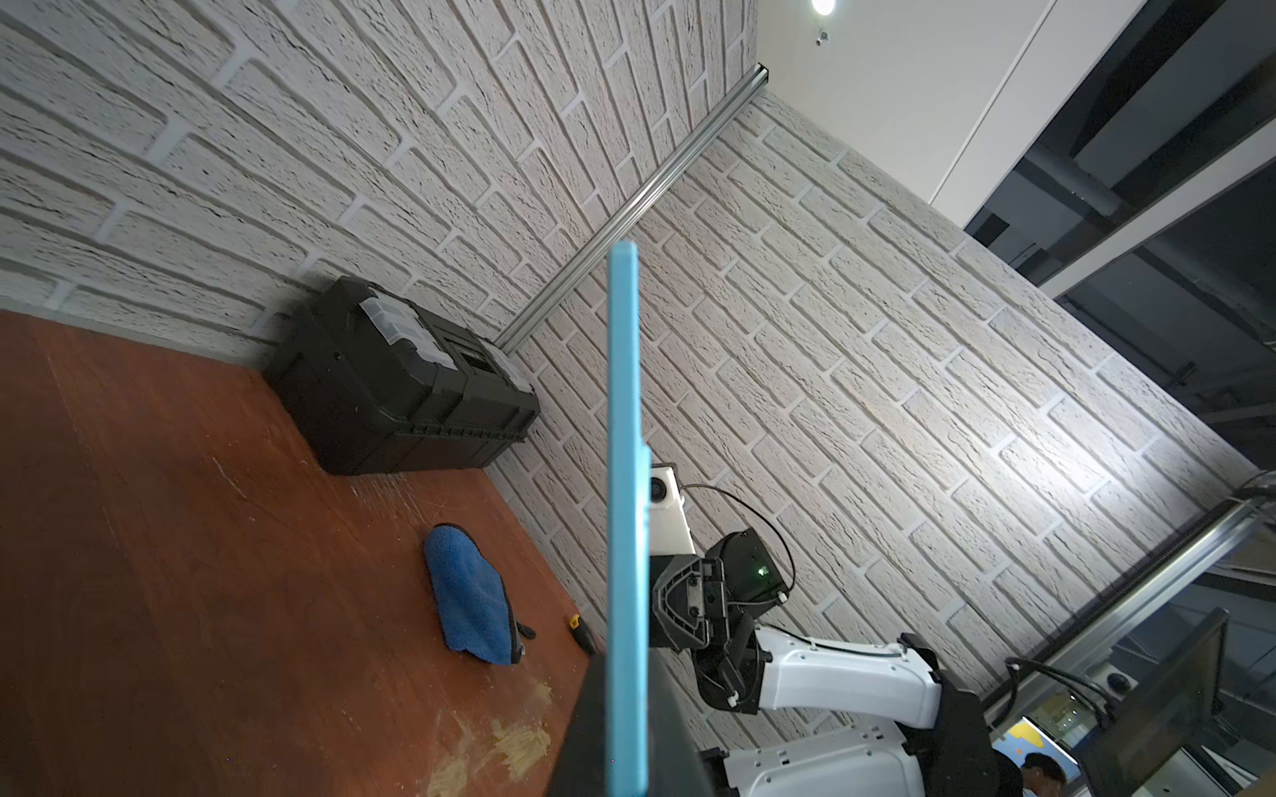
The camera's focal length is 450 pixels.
| longest side of the blue cloth | 16.6 cm |
| the blue cloth grip opening | 8.2 cm |
| depth reading for the blue cloth | 53.6 cm |
